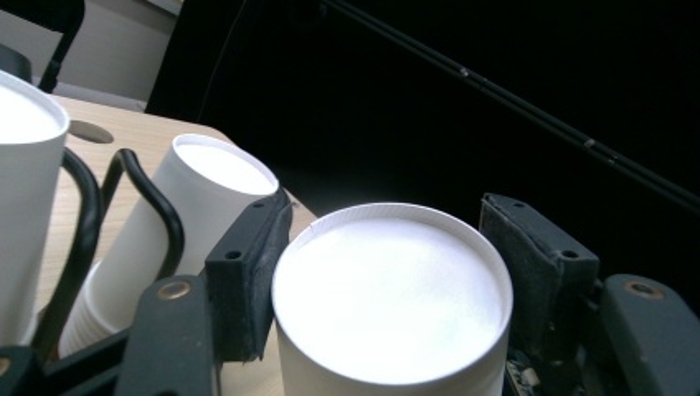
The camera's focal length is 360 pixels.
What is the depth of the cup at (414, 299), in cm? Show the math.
Real span ≈ 5.2 cm
Edge pixels: (273, 299), (512, 299)
Span in pixels = 512 − 273 = 239 px
Distance = focal length × real span ÷ span in pixels = 360 × 5.2 ÷ 239 = 7.8 cm
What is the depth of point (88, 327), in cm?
17.2
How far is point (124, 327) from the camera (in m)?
0.169
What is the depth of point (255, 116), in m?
1.456
